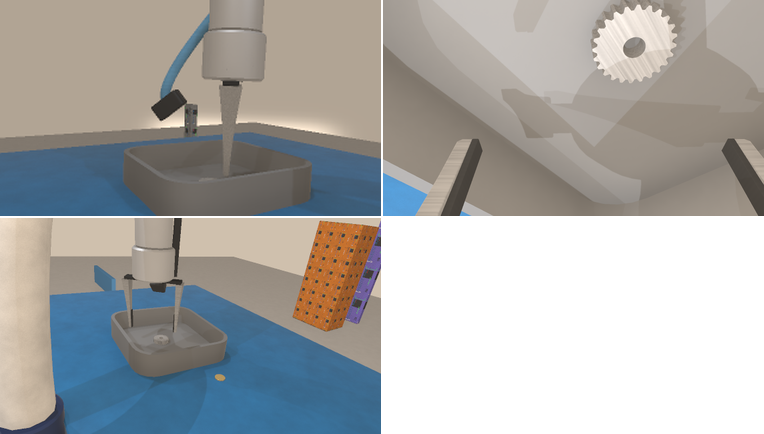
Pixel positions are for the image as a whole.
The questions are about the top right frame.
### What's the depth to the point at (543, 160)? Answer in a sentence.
The estimated depth of the point at (543, 160) from the camera is 16 centimeters.

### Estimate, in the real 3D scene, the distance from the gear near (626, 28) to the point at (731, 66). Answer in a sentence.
The segment joining the gear near (626, 28) and the point at (731, 66) has a length of 6 centimeters.

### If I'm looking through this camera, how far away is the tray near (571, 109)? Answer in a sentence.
The camera is separated from the tray near (571, 109) by 14 centimeters.

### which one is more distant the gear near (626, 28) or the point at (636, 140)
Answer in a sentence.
Comparing the point at (636, 140) and the gear near (626, 28), the more distant object is the point at (636, 140).

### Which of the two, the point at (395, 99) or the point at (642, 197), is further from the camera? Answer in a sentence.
In terms of distance to the camera, between the point at (395, 99) and the point at (642, 197) the larger belongs to the point at (642, 197).

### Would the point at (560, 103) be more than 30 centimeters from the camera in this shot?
no

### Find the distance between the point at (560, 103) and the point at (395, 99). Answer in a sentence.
The segment joining the point at (560, 103) and the point at (395, 99) has a length of 7 centimeters.

